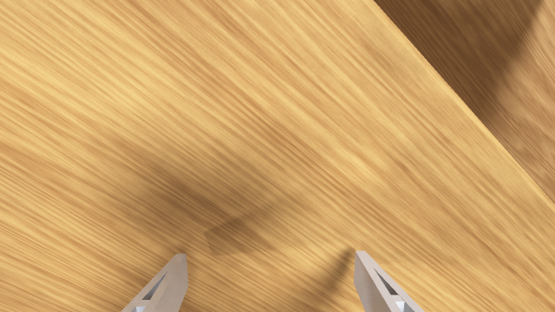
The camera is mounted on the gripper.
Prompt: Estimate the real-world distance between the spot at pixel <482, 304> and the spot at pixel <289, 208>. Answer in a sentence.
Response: Between the spot at pixel <482, 304> and the spot at pixel <289, 208>, the distance is 10.1 cm.

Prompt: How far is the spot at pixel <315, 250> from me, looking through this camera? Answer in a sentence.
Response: In camera coordinates, the spot at pixel <315, 250> has a depth of 12.1 cm.

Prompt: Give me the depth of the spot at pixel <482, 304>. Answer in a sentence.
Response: The depth of the spot at pixel <482, 304> is 12.9 cm.

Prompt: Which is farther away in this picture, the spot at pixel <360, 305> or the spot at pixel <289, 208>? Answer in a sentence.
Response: When the spot at pixel <360, 305> and the spot at pixel <289, 208> are compared by camera distance, the farther is the spot at pixel <360, 305>.

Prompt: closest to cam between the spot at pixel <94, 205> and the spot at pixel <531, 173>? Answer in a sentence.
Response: For the spot at pixel <94, 205> versus the spot at pixel <531, 173>, closer to the camera is the spot at pixel <94, 205>.

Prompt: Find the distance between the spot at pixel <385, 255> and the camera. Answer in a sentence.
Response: Along the camera's viewing axis, the spot at pixel <385, 255> is 11.9 cm out.

